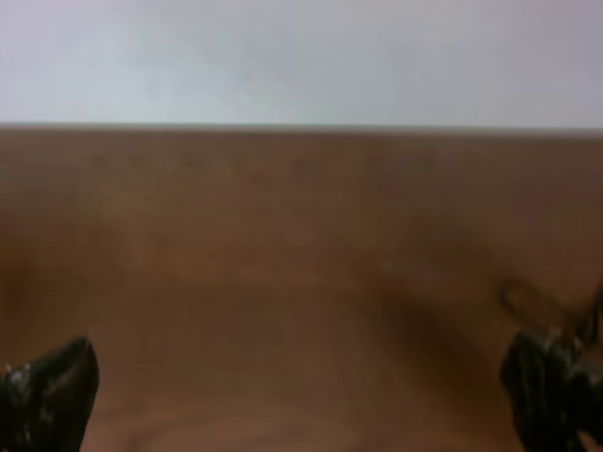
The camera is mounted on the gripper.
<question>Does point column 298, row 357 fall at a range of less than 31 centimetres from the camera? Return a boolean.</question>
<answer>False</answer>
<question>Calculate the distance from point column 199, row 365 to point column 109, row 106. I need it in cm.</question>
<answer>Best guess: 57.2 centimetres.</answer>
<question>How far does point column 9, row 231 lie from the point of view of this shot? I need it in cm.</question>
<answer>68.9 centimetres or so.</answer>
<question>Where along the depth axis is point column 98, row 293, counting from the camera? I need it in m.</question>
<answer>0.595 metres.</answer>
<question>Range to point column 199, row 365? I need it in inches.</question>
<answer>Roughly 20.2 inches from the viewpoint.</answer>
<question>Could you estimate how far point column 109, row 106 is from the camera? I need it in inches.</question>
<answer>The camera is 31.8 inches from point column 109, row 106.</answer>
